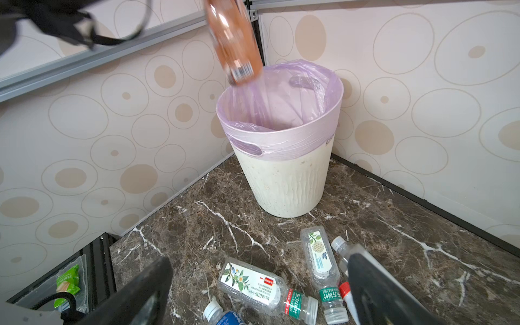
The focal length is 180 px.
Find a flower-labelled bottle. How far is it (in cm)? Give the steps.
Position in the image: (252, 285)
Endpoints: (220, 274), (317, 312)
Size in pixels = √((317 − 220)² + (312 − 274)²) = 104 px
Real size ≈ 19.9 cm
Depth = focal length × real size / size in pixels = 180 × 19.9 / 104 = 34.4 cm
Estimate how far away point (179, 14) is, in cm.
48.7
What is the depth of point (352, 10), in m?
0.395
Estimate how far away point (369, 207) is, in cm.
48.7
